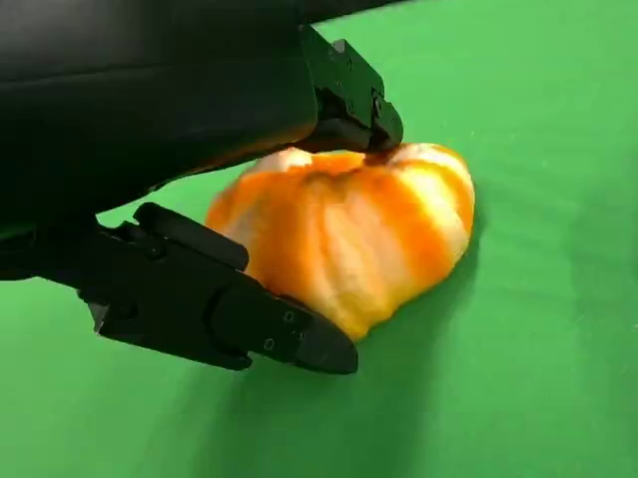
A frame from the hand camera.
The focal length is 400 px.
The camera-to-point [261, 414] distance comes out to one hundred thirty-four millimetres.
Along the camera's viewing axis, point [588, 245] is one hundred thirty-three millimetres out.
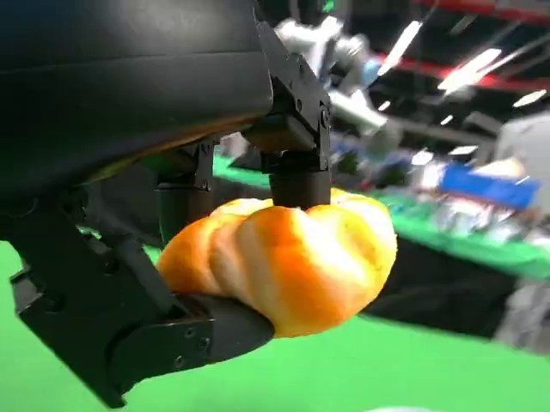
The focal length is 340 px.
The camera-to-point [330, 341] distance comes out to three hundred fifty-nine millimetres.
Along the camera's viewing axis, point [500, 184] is seven hundred ninety-three millimetres out.
